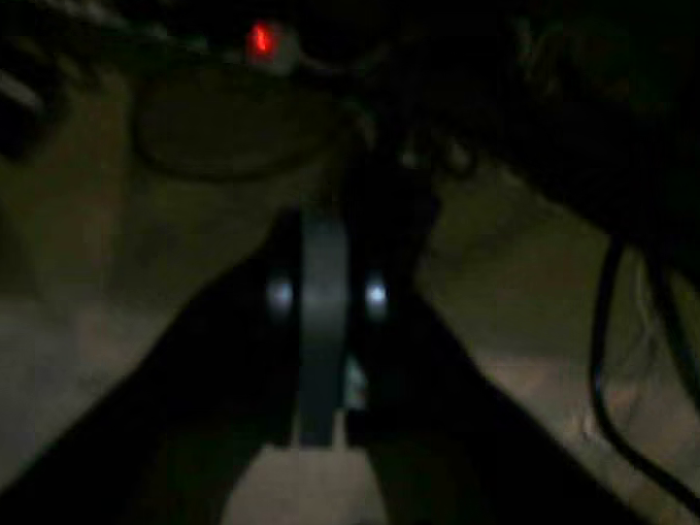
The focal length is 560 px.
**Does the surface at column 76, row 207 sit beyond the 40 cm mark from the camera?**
Nope

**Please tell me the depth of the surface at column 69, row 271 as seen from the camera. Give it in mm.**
273 mm

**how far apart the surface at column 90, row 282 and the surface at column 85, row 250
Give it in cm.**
1.8 cm

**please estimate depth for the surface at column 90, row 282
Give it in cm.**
27.7 cm

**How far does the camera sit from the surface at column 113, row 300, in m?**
0.284 m

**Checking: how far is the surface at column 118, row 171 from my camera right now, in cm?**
25.8 cm

